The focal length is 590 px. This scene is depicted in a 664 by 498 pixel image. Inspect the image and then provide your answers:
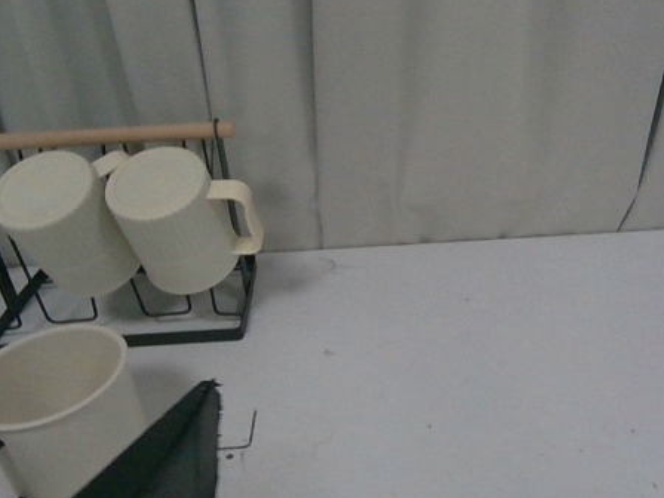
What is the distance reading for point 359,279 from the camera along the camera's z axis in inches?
23.81

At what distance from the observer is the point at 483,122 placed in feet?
1.855

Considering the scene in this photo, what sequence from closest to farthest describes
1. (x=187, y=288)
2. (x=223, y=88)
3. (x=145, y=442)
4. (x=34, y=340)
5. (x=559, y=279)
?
(x=145, y=442), (x=34, y=340), (x=187, y=288), (x=223, y=88), (x=559, y=279)

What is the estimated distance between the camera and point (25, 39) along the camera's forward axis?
0.509 m

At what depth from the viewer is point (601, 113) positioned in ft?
1.838

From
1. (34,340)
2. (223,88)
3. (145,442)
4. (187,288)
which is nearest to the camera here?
(145,442)

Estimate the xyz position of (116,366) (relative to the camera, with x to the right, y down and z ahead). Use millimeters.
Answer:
(-142, 78, 400)

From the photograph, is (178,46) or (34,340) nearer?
(34,340)

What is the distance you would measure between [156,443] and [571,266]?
58.9 centimetres

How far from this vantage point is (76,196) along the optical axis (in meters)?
0.440

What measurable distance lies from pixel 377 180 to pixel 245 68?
0.550ft

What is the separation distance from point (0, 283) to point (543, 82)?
537 mm

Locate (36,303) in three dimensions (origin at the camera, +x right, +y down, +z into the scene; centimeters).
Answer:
(-28.4, 5.2, 59.0)

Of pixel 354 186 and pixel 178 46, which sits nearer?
pixel 178 46

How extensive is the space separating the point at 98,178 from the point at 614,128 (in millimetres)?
476

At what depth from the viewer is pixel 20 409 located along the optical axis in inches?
15.76

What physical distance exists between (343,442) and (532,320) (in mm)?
218

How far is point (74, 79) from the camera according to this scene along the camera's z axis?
0.542 m

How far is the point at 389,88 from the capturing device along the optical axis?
1.766 feet

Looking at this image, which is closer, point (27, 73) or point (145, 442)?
point (145, 442)

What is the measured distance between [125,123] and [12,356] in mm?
255

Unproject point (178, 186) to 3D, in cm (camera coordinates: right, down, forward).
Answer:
(-11.2, -4.6, 44.4)

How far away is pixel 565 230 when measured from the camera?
2.134 ft
